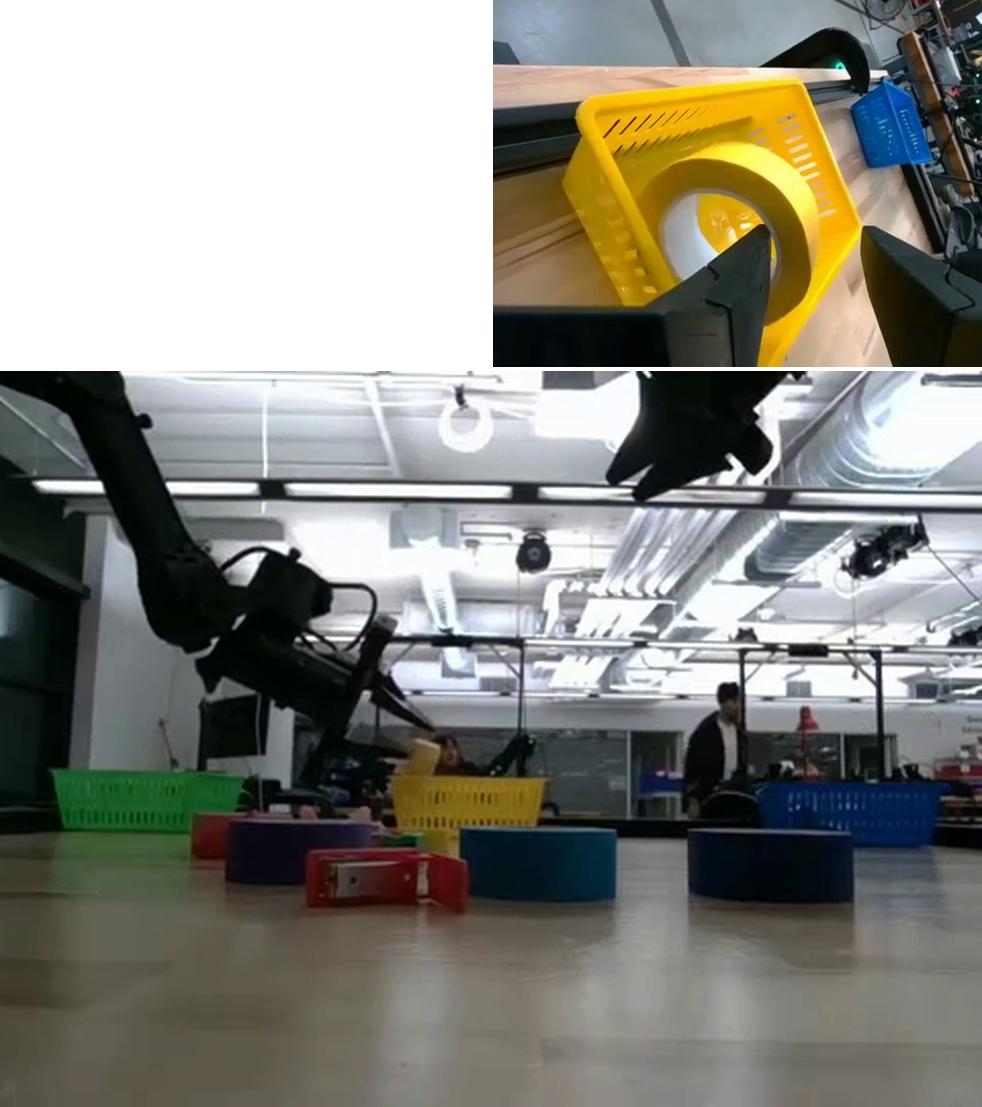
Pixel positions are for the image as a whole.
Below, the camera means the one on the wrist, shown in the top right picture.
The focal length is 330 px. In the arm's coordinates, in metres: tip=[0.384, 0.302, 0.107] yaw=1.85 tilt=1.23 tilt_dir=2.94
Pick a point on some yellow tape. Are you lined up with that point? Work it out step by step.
Yellow tape: at (738, 218)
Going straight down, the gripper lands at: (813, 244)
Gap right in the picture ≈ 0.037 m, after correcting for the viewing angle (in raw pixels, the point is left of the landing spot)
Gap up in the picture ≈ 0.056 m
Picture right, in the arm's axes = (cos(yaw), sin(yaw)) = (cos(1.85), sin(1.85)) = (-0.276, 0.961)
Picture up, in the arm's axes = (-sin(yaw), cos(yaw)) = (-0.961, -0.276)
Move = gap right × picture right + gap up × picture up = 0.037 × (-0.276, 0.961) + 0.056 × (-0.961, -0.276) = (-0.064, 0.020) m
Target = tip + move = (0.384, 0.302) + (-0.064, 0.020) = (0.320, 0.322) m
Length of the move = √((-0.064)² + 0.020²) = 0.067 m
Lined up (within 0.02 m)? 0.067 ≥ 0.02, so no
